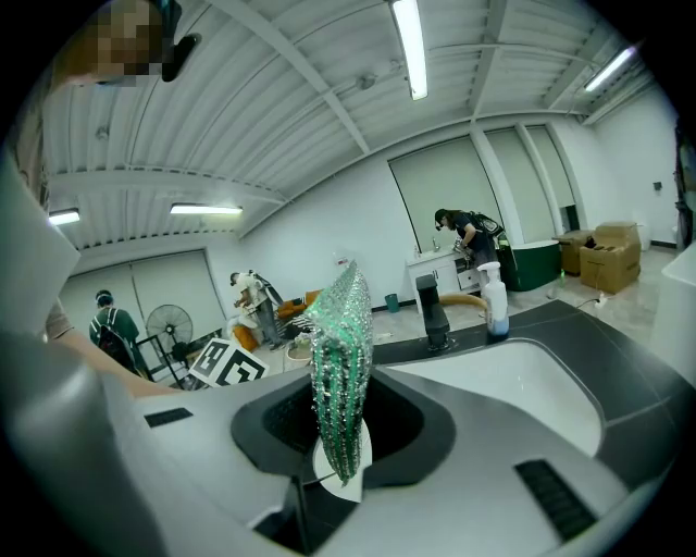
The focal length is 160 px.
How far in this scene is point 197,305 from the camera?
115.58 inches

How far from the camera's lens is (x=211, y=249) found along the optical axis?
3.32 m

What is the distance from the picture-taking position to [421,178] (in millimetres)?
2347

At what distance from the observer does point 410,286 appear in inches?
108.30

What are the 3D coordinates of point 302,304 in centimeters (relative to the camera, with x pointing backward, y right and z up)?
(-360.2, -102.0, -43.6)

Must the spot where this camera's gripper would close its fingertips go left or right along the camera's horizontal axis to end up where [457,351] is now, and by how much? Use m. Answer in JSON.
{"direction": "right", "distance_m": 0.263}

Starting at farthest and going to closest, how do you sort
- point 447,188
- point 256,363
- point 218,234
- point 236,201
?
point 218,234 → point 236,201 → point 447,188 → point 256,363

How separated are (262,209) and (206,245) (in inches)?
65.80

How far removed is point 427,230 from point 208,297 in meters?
4.86

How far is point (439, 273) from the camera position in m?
2.10

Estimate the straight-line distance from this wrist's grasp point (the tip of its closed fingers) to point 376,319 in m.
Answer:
2.75

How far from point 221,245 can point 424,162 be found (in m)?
4.85

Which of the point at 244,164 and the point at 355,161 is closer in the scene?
the point at 244,164

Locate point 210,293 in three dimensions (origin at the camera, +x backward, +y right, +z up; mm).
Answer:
(-3274, -3323, -202)

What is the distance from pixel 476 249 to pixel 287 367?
2.78 metres

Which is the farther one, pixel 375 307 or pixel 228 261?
pixel 228 261

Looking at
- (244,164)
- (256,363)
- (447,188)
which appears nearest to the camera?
(256,363)

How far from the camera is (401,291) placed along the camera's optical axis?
2.83 meters

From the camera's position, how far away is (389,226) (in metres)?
2.68

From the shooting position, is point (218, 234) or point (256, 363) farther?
point (218, 234)

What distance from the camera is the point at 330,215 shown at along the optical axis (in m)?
3.03

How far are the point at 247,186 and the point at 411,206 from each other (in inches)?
111.49

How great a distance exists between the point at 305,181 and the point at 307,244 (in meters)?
1.27

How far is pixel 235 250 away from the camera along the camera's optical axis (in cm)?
388.5

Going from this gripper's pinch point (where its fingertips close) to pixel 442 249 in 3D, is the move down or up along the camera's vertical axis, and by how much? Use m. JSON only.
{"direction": "up", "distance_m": 0.603}

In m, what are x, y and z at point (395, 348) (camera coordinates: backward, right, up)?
(-0.445, 0.135, -0.184)

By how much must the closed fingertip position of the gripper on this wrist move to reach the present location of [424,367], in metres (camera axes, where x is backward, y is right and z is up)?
(-0.231, 0.184, -0.138)
